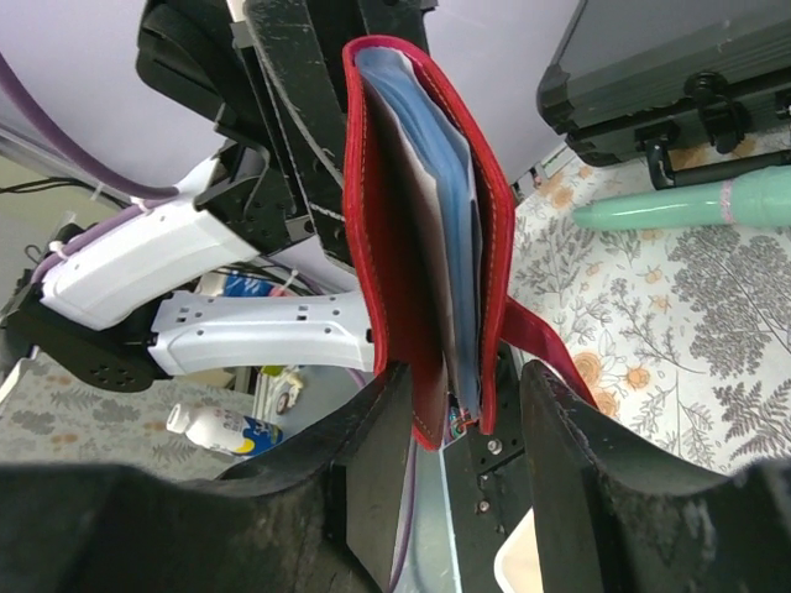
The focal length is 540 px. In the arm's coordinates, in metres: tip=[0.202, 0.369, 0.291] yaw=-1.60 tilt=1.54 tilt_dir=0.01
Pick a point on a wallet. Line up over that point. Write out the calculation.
Wallet: pixel (388, 229)
Spot straight below the gripper: (465, 368)
Offset right in the image ≈ 0.018 m (measured in the arm's xy plane; from this camera angle, the point appears left of the landing spot)
Offset up in the image ≈ 0.012 m
Image right, in the arm's axes = (cos(yaw), sin(yaw)) = (cos(-1.60), sin(-1.60)) = (-0.029, -1.000)
Image up, in the arm's axes = (-sin(yaw), cos(yaw)) = (1.000, -0.029)
Move = offset right · image right + offset up · image up = 0.018 · (-0.029, -1.000) + 0.012 · (1.000, -0.029) = (0.011, -0.018) m
New position = tip + move = (0.202, 0.369) + (0.011, -0.018) = (0.213, 0.351) m
Distance to move = √(0.011² + (-0.018)²) = 0.021 m
Already lined up (within 0.02 m)? 0.021 ≥ 0.02, so no
